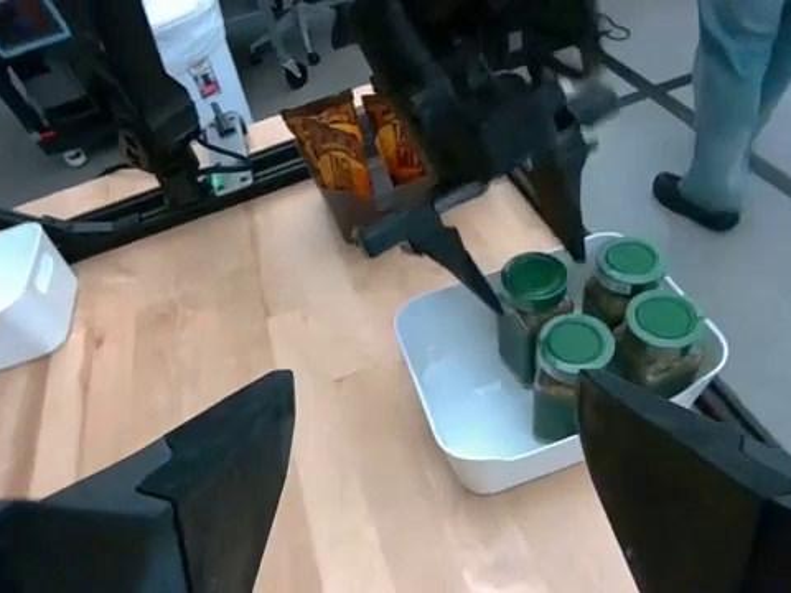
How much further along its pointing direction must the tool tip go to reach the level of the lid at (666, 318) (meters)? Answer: 0.20 meters
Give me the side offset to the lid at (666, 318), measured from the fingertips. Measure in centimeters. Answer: 16 centimeters to the right
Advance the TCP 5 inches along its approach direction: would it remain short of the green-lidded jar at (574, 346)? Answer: yes
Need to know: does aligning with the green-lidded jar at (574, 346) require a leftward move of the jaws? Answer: no
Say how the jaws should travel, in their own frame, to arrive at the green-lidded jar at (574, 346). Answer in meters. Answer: 0.10 meters to the right, then 0.08 meters down, then 0.20 meters forward
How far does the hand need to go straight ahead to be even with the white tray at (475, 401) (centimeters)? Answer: 28 centimeters
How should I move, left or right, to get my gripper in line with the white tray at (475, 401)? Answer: right
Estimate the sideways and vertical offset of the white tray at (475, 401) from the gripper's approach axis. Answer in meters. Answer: 0.06 meters to the right, then 0.17 meters down
